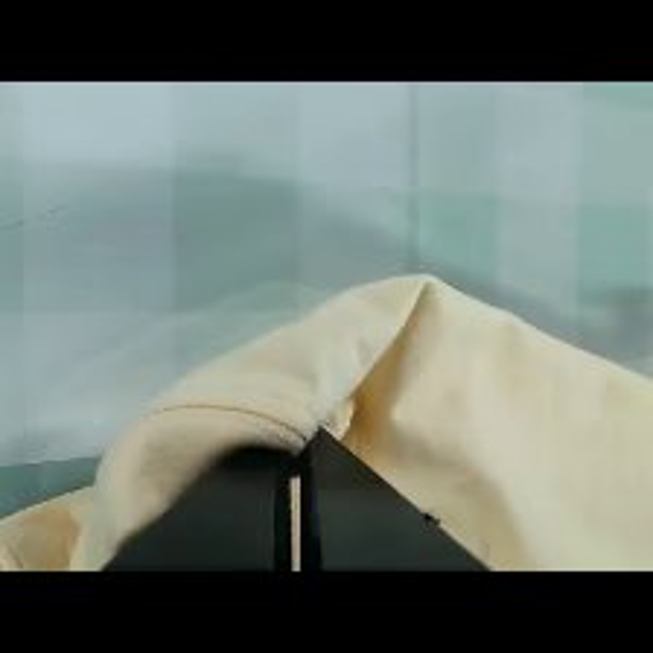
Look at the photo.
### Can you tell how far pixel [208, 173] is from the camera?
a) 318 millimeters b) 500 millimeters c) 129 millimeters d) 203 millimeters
d

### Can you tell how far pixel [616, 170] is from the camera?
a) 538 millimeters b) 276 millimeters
b

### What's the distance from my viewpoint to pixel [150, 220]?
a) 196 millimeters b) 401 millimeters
a

